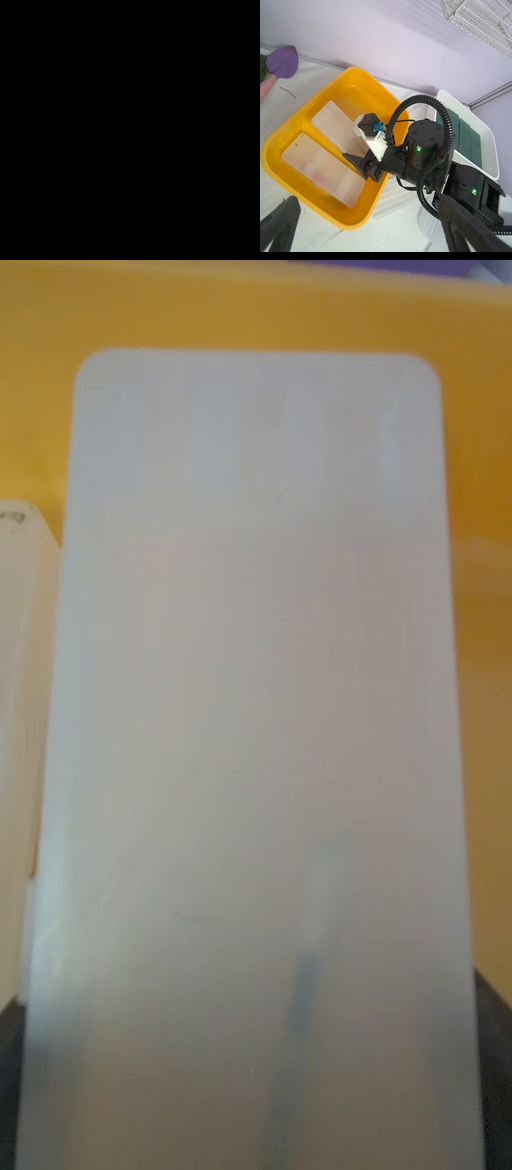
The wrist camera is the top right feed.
The side-to-side move that centers the gripper on the yellow tub at (282, 135) is 187 mm to the left.
The side-to-side move that centers the gripper on the frosted case at (334, 126) is 96 mm to the left.
The side-to-side move that centers the gripper on the purple-headed trowel at (282, 61) is 249 mm to the left.
Projected onto the approach axis, the distance from the fingertips to the frosted case at (334, 126) comes to 263 mm.
The TCP, moving up or down in the tool frame to center on the purple-headed trowel at (282, 61), needs to go 56 mm up.
In the gripper's forward direction, the gap from the tips to the yellow tub at (282, 135) measures 193 mm.
